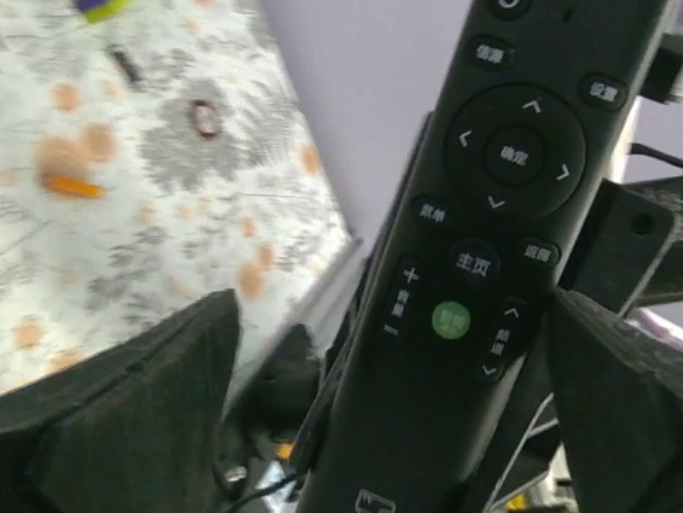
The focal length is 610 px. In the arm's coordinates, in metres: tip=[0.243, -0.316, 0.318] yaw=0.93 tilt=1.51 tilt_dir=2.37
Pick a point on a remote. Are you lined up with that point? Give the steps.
Remote: at (493, 249)
Going straight down, the gripper lands at: (392, 303)
Gap right in the image ~ -0.007 m, after correcting for the viewing angle (in raw pixels, the point is right of the landing spot)
Gap up in the image ~ 0.005 m
Image right, in the arm's axes = (cos(yaw), sin(yaw)) = (cos(0.93), sin(0.93)) = (0.598, 0.802)
Image up, in the arm's axes = (-sin(yaw), cos(yaw)) = (-0.802, 0.598)
Move = gap right * image right + gap up * image up = -0.007 * (0.598, 0.802) + 0.005 * (-0.802, 0.598) = (-0.008, -0.003) m
Target = tip + move = (0.243, -0.316) + (-0.008, -0.003) = (0.235, -0.319) m
Distance to move = sqrt((-0.008)**2 + (-0.003)**2) = 0.009 m
Lined up (within 0.02 m)? 0.009 < 0.02, so yes
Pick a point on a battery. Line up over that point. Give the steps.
Battery: at (67, 182)
Going straight down, the gripper lands at: (392, 303)
Gap right in the image ~ 0.092 m, after correcting for the viewing angle (in raw pixels, the point is left of the landing spot)
Gap up in the image ~ 0.186 m
Image right, in the arm's axes = (cos(yaw), sin(yaw)) = (cos(0.93), sin(0.93)) = (0.598, 0.802)
Image up, in the arm's axes = (-sin(yaw), cos(yaw)) = (-0.802, 0.598)
Move = gap right * image right + gap up * image up = 0.092 * (0.598, 0.802) + 0.186 * (-0.802, 0.598) = (-0.094, 0.185) m
Target = tip + move = (0.243, -0.316) + (-0.094, 0.185) = (0.149, -0.131) m
Distance to move = sqrt((-0.094)**2 + 0.185**2) = 0.208 m
Lined up already (within 0.02 m)? 0.208 >= 0.02, so no
